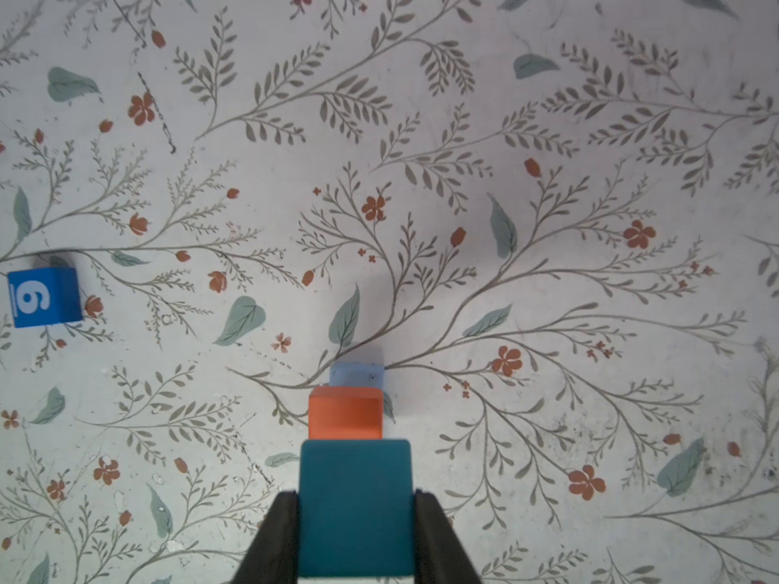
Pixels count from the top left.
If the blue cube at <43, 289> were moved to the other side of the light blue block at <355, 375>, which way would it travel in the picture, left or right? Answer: right
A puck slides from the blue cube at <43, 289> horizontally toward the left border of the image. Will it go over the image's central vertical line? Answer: no
